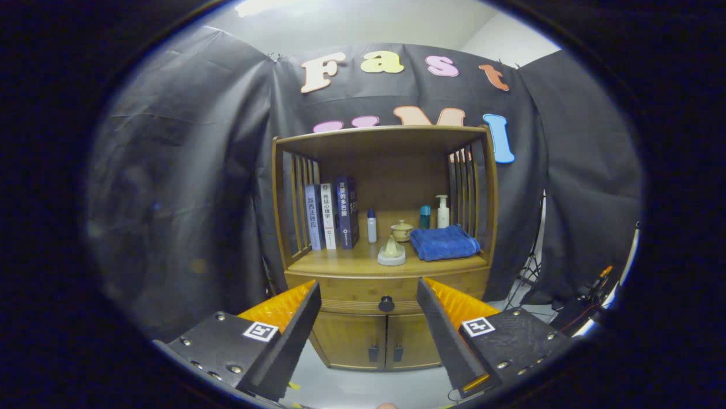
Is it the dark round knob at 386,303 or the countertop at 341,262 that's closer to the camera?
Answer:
the dark round knob
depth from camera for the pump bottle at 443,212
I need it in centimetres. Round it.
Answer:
65 centimetres
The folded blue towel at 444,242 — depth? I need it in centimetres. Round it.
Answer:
47 centimetres
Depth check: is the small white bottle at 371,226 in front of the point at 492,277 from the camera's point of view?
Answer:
yes
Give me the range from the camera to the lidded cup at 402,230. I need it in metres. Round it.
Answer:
0.64 metres
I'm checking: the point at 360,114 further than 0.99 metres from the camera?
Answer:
no
